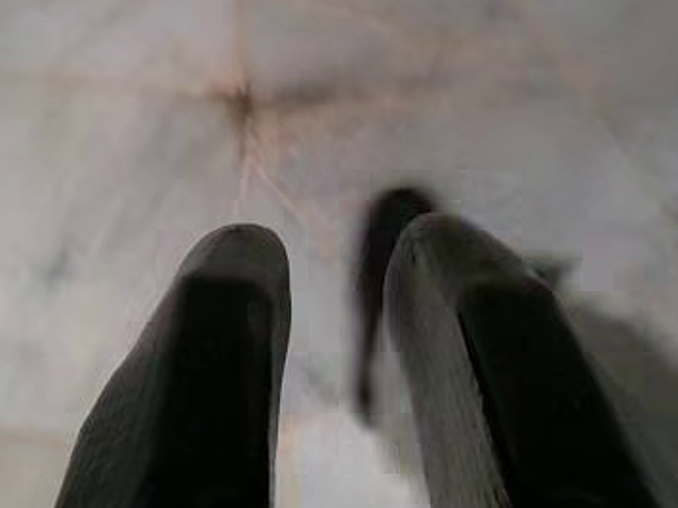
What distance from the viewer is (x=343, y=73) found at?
62.9 centimetres

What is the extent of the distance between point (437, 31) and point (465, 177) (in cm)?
12.0

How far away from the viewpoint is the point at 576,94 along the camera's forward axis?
62.5 cm

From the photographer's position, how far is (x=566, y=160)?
633 millimetres

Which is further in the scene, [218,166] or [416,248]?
[218,166]

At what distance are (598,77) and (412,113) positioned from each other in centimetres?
14.9

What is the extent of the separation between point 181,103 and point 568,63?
0.315 metres

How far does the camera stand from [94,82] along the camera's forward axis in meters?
0.642

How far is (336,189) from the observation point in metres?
0.645

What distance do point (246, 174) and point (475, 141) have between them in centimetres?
18.9

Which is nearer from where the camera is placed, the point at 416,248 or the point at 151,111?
the point at 416,248

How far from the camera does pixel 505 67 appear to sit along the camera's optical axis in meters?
0.623

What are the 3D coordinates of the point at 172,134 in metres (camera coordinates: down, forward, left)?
(-0.101, 0.645, 0.141)

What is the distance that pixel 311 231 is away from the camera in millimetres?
652

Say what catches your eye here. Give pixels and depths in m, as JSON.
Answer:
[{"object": "marble floor", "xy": [50, 31], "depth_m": 0.637}]

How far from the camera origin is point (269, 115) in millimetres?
638

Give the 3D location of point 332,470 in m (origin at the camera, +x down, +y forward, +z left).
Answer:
(0.187, 0.688, 0.007)
